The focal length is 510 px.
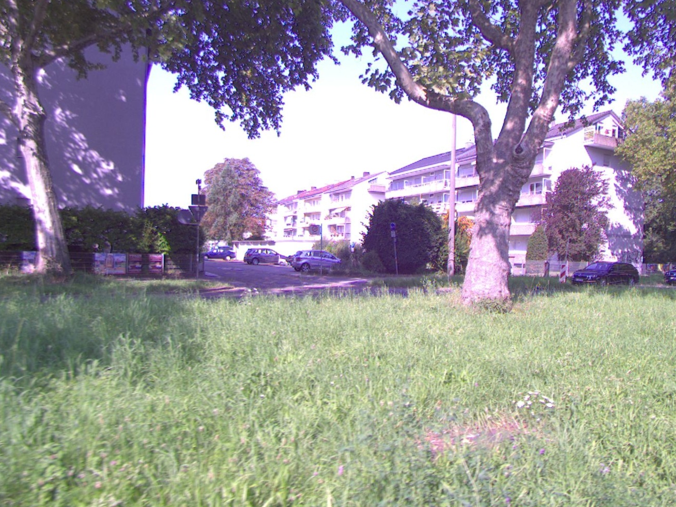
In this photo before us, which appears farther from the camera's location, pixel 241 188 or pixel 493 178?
pixel 241 188

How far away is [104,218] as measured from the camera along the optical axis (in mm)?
22811

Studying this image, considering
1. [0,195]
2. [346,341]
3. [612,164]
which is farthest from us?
[612,164]

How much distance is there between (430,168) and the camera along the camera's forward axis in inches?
2598

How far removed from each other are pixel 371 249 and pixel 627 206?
34427 mm

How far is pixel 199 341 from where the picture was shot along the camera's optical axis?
4.86 metres

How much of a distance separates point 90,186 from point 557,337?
1047 inches

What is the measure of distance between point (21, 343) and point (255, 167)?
71732 mm

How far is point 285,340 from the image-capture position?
5.72 meters

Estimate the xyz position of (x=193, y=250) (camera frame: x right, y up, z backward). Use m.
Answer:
(-6.10, 0.12, -22.22)

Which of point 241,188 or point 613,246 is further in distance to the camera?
point 241,188

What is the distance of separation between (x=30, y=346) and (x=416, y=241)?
88.6 feet

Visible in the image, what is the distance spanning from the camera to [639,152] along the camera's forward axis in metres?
37.9

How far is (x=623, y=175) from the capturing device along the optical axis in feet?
165

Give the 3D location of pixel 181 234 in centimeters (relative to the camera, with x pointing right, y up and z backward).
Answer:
(-755, 85, -2532)

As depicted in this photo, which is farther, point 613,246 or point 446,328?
point 613,246

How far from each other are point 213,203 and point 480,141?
62.8 meters

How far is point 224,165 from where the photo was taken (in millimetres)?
70420

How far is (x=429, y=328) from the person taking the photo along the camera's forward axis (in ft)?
20.9

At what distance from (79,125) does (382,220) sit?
1641cm

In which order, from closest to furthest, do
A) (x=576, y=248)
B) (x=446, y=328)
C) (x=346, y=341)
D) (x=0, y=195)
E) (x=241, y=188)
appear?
(x=346, y=341) → (x=446, y=328) → (x=0, y=195) → (x=576, y=248) → (x=241, y=188)

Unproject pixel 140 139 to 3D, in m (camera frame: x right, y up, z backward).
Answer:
(-10.46, 5.86, -28.06)

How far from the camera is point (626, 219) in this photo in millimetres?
50491
